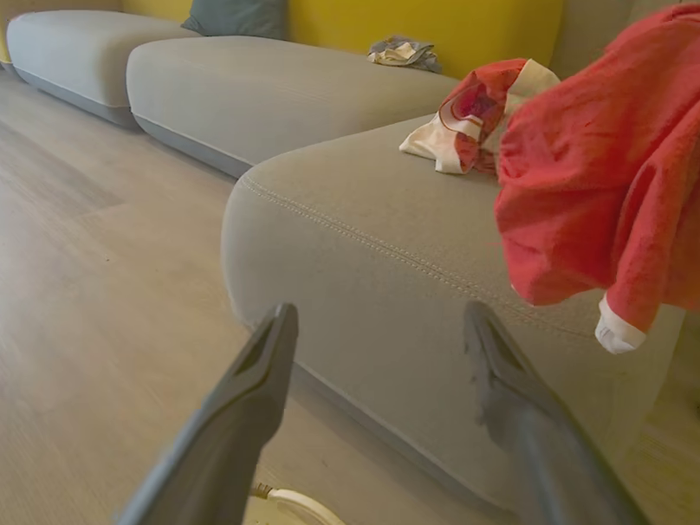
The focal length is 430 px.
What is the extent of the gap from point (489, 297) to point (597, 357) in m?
0.101

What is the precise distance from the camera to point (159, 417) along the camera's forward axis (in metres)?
0.651

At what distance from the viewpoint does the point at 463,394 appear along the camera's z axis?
1.317ft

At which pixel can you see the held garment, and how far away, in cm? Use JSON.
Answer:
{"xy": [638, 157], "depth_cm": 18.1}

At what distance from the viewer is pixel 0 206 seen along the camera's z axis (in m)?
1.191

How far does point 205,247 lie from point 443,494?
76.9 cm

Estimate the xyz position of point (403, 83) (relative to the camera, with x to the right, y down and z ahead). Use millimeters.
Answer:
(131, -441, 1041)

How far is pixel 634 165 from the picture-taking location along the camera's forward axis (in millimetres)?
182

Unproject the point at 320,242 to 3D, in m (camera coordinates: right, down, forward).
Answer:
(-0.033, -0.023, 0.488)

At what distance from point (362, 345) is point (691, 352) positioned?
30.93 inches

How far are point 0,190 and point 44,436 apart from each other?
38.10 inches

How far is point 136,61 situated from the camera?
4.751 ft

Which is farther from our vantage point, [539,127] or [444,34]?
[444,34]

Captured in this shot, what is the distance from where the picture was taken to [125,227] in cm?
111.6

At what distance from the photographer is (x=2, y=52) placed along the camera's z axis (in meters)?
2.218

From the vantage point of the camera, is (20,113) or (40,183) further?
(20,113)

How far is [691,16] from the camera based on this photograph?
0.167 metres

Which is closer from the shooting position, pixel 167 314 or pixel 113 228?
pixel 167 314
